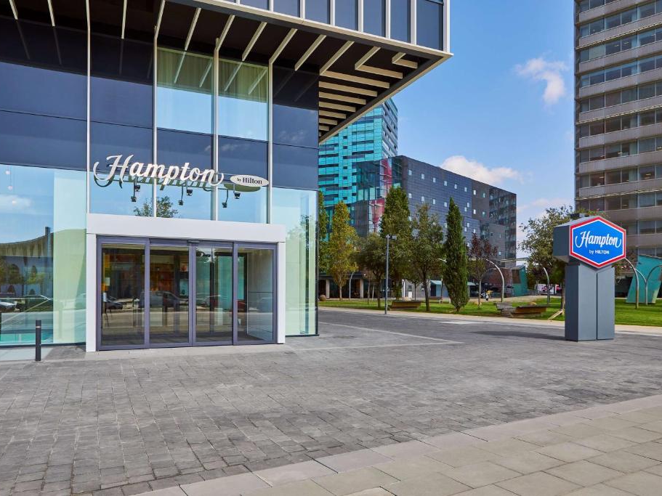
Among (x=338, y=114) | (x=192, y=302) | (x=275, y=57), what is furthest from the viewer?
(x=338, y=114)

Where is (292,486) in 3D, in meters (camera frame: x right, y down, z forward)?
(-0.35, 2.13, 4.74)

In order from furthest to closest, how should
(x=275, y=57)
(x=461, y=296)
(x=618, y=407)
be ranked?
(x=461, y=296)
(x=275, y=57)
(x=618, y=407)

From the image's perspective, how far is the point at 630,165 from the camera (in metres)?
71.2

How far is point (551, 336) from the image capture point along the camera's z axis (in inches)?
781

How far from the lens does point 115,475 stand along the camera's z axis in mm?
5079

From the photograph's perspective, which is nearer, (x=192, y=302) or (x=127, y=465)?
(x=127, y=465)

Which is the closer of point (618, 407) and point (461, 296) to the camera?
point (618, 407)

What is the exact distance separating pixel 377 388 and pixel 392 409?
1.58 meters

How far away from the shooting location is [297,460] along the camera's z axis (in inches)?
217

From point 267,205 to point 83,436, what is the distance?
37.6 feet

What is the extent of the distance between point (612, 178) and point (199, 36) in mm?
71166

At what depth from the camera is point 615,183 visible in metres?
72.7

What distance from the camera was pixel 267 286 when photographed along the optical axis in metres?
15.9

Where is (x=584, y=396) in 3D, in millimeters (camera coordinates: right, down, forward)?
(4239, 2491, 8898)

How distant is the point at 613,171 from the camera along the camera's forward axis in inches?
2878

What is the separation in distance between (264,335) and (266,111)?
291 inches

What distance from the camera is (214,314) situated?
15.0 meters

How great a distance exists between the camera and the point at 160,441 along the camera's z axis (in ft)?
20.2

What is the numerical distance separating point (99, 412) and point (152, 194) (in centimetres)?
928

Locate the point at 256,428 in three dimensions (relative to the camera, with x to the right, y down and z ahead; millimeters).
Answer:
(-947, 2309, 6753)

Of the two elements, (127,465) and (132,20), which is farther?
(132,20)

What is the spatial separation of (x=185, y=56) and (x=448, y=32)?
860cm
